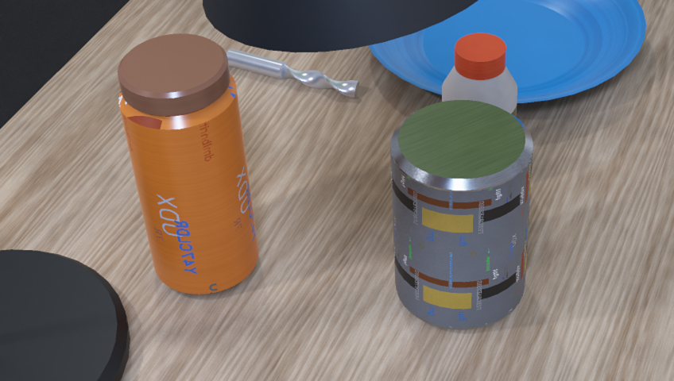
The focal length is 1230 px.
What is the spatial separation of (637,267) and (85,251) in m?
0.330

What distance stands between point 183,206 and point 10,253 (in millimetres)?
129

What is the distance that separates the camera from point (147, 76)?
2.080 feet

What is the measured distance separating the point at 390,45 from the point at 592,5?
6.14 inches

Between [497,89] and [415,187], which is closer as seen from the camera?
[415,187]

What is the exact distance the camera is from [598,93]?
2.768ft

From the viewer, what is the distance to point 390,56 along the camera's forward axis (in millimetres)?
859

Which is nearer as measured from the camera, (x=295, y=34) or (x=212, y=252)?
(x=295, y=34)

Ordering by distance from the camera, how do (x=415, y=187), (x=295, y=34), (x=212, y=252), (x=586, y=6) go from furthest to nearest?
(x=586, y=6) → (x=212, y=252) → (x=415, y=187) → (x=295, y=34)

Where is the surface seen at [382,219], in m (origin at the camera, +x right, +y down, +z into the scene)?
(0.028, 0.018, 0.759)

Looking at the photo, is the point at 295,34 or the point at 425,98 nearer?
the point at 295,34

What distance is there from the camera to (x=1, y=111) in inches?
89.76

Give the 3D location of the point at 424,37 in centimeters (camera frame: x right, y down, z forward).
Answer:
(6.3, -11.2, 90.0)

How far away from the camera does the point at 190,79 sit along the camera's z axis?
24.79 inches

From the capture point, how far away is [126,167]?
812mm

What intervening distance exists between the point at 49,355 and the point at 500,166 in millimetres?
262

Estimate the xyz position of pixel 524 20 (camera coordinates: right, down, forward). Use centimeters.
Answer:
(13.8, -12.6, 91.0)

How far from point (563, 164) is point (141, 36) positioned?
0.340m

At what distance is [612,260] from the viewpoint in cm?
72.1

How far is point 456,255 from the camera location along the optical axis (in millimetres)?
644

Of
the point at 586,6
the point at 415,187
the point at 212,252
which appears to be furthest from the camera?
the point at 586,6

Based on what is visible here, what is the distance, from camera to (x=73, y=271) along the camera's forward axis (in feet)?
2.341

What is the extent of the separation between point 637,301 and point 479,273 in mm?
104
